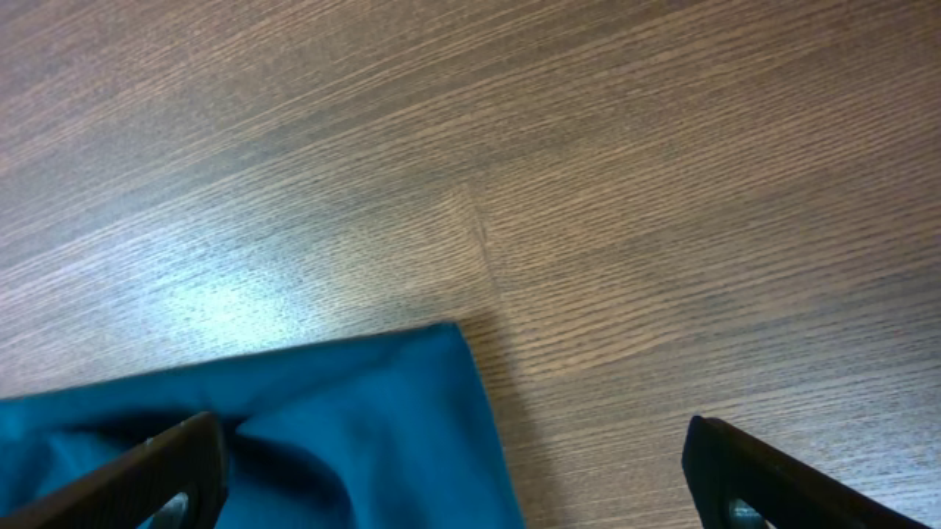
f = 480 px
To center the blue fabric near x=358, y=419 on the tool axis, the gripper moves 0.054 metres left and 0.098 metres down.
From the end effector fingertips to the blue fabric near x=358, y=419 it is 0.157 metres.
